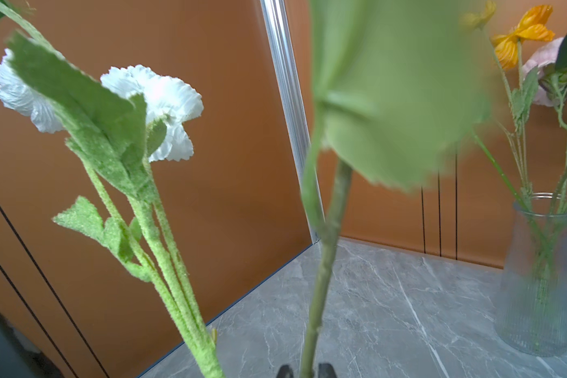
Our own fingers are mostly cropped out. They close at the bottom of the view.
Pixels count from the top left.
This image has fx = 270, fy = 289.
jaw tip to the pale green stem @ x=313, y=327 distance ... 1.7 centimetres
